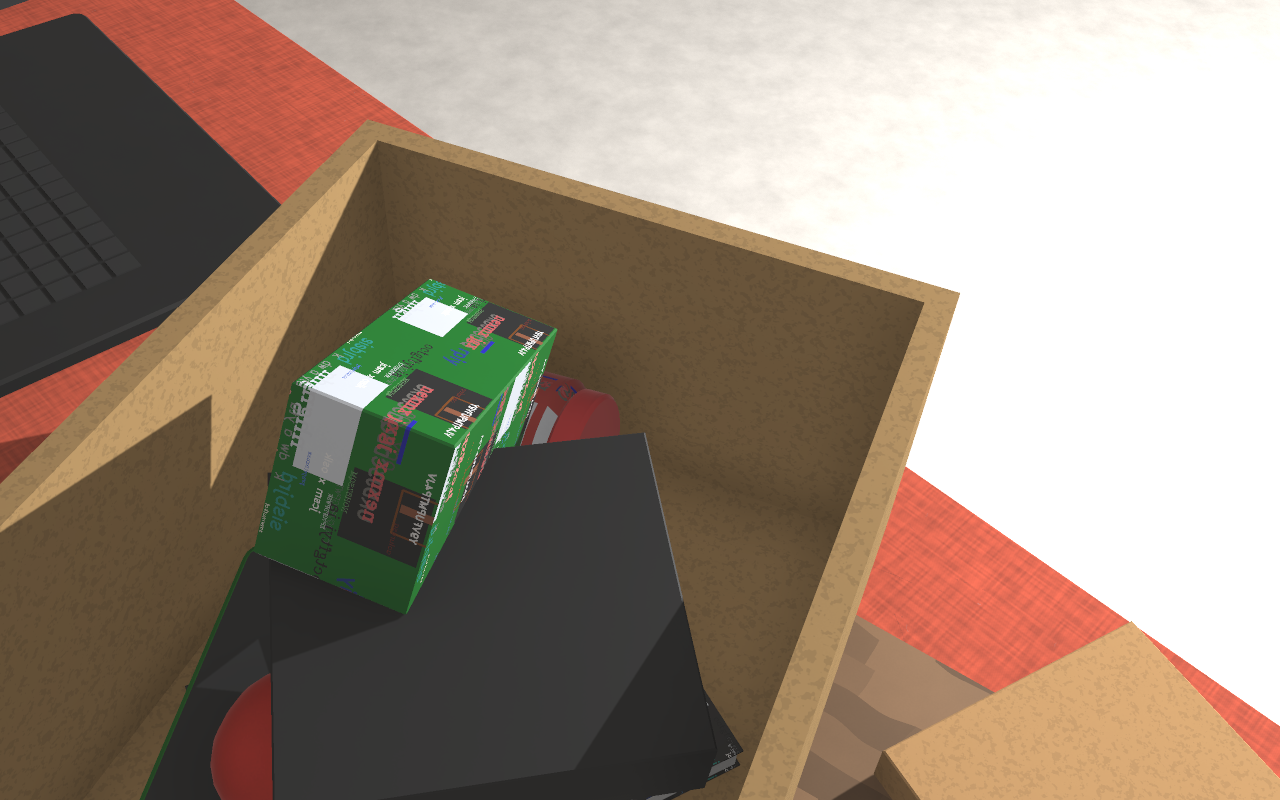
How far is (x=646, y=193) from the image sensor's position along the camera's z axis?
6.496 feet

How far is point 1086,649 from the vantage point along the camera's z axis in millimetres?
602

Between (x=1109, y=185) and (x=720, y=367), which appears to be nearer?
(x=720, y=367)

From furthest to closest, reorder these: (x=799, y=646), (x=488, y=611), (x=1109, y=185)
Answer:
(x=1109, y=185) > (x=488, y=611) > (x=799, y=646)

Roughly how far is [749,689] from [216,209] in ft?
1.548

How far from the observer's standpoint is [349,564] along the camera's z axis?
0.453 metres

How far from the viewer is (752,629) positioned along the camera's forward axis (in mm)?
626

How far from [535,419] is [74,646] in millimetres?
222

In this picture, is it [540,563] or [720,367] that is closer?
[540,563]

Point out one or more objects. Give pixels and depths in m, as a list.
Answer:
- box [503,651]: 0.452 m

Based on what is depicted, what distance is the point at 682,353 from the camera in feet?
2.064

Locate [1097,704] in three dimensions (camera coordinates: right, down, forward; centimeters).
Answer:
(21.3, 14.2, 58.2)

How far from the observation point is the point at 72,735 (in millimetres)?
525

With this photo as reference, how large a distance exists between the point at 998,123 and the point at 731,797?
182.7 centimetres

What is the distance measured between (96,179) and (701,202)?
1240 mm

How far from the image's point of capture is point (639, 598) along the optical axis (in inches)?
18.46

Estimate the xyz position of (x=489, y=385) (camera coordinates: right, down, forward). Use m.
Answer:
(-0.057, -0.005, 0.475)

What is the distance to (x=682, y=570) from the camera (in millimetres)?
648
